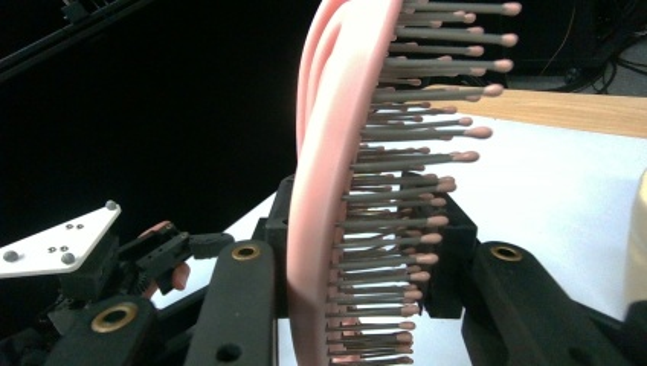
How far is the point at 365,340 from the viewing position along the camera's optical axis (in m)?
0.081

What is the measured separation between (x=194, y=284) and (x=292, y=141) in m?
0.898

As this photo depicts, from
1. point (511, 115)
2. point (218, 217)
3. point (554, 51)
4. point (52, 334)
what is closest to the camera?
point (52, 334)

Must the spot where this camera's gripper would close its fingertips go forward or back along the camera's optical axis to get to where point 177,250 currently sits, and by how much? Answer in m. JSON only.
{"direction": "forward", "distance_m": 0.176}

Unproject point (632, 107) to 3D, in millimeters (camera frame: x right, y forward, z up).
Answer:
(339, 361, 82)

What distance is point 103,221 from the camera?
0.781 ft

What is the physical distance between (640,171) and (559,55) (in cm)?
135.9

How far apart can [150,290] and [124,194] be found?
881mm

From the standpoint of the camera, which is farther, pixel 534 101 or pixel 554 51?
pixel 554 51

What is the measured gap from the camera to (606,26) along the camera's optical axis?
1.300 meters

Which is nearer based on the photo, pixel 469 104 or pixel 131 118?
pixel 469 104

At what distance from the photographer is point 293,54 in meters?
1.147

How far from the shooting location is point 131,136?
3.191ft

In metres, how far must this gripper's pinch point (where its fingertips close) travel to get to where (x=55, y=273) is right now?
0.208

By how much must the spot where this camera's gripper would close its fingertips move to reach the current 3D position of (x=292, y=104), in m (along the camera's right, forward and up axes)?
(-0.120, 1.095, 0.291)

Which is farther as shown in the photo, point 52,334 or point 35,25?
point 35,25

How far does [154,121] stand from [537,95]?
96.4 cm

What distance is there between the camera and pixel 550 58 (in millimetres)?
1358

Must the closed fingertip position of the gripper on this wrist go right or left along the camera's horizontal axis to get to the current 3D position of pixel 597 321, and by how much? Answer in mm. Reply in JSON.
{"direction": "right", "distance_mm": 42}

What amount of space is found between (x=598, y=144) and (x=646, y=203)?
0.218m

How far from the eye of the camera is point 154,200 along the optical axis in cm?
106.6

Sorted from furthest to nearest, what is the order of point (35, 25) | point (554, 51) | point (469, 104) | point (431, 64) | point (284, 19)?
point (554, 51), point (284, 19), point (35, 25), point (469, 104), point (431, 64)

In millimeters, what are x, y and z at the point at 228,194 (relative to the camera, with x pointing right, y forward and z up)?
(-340, 1190, -43)

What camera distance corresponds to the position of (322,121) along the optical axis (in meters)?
0.061

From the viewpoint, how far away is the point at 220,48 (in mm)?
1015

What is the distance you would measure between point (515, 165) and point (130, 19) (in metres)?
0.980

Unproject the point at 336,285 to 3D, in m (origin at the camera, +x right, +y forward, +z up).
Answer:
(0.003, 0.075, -0.023)
